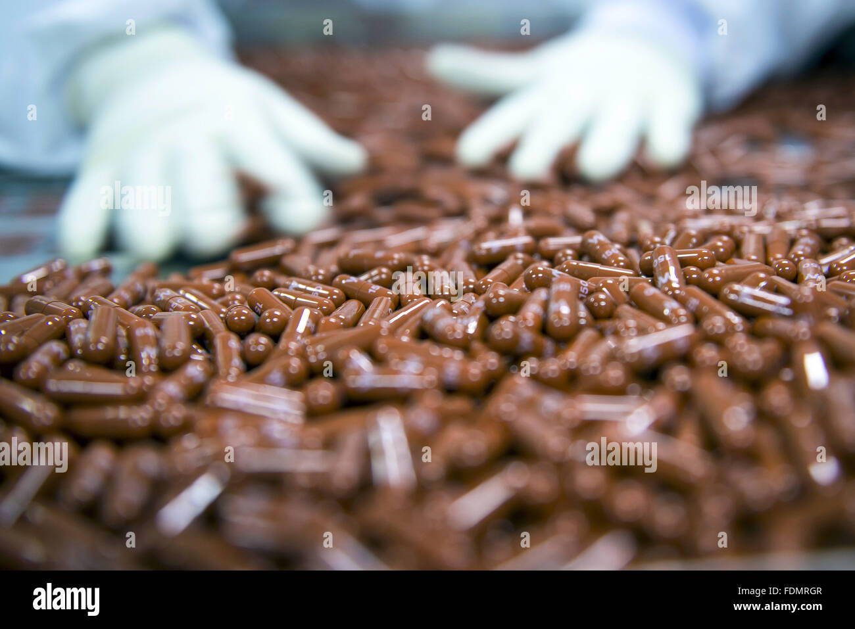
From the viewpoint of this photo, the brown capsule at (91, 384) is 17 centimeters away.
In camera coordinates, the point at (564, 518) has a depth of 15 centimeters.
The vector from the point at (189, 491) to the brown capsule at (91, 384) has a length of 4 centimeters.
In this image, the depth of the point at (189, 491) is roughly 15 centimeters.
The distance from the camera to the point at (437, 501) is 15 centimeters.
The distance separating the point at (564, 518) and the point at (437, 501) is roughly 2 centimeters.
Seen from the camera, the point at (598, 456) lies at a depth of 15 centimeters.
